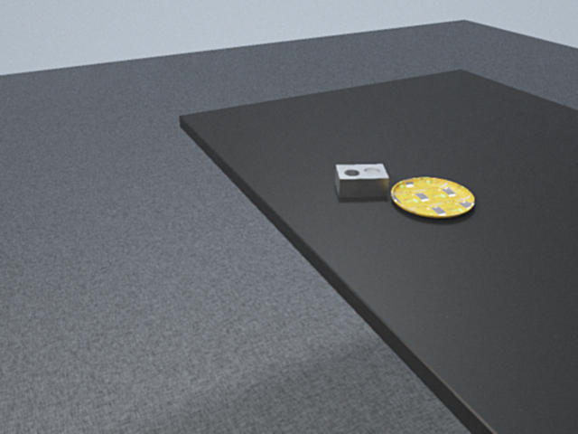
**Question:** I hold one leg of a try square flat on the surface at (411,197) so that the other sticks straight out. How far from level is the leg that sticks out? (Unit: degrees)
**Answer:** 90

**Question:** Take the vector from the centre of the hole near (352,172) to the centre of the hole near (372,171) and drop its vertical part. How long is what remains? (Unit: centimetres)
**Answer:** 3.6

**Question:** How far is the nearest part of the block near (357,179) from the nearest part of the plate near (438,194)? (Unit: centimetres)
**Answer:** 0.7

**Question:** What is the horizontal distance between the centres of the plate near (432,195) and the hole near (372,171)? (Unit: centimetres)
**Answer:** 10.5

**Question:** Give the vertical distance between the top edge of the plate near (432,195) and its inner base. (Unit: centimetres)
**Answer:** 0.9

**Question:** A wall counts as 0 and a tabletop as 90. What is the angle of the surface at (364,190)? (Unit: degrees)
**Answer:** 0

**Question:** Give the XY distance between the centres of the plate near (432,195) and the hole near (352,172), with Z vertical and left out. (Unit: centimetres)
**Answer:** 13.5

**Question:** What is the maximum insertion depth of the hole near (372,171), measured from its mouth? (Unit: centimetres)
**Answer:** 0.3

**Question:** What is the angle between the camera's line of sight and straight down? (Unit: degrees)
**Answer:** 60

